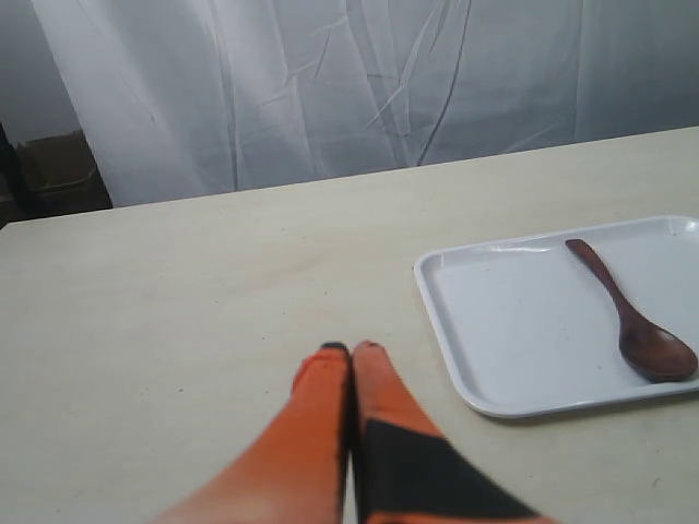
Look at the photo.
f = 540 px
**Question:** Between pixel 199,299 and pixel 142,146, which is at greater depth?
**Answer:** Pixel 142,146

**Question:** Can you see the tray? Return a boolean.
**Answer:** True

